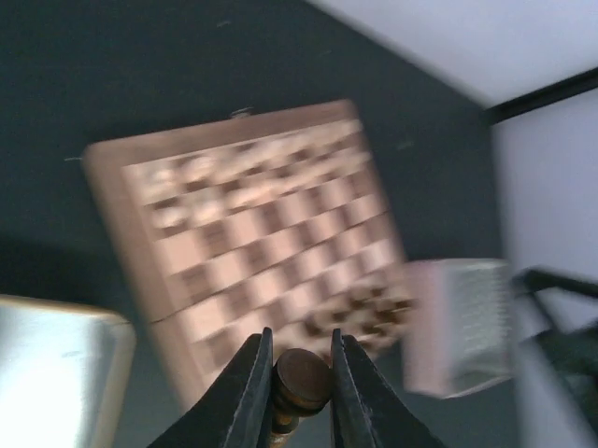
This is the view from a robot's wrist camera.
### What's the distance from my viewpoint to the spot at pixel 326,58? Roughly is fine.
It's roughly 18 in from the lens.

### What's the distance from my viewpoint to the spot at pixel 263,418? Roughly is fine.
It's roughly 3 in from the lens.

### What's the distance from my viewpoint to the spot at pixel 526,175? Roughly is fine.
It's roughly 29 in from the lens.

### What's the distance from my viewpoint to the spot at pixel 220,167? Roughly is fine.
It's roughly 13 in from the lens.

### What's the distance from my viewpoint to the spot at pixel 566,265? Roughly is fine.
It's roughly 26 in from the lens.

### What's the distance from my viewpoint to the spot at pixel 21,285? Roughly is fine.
It's roughly 10 in from the lens.

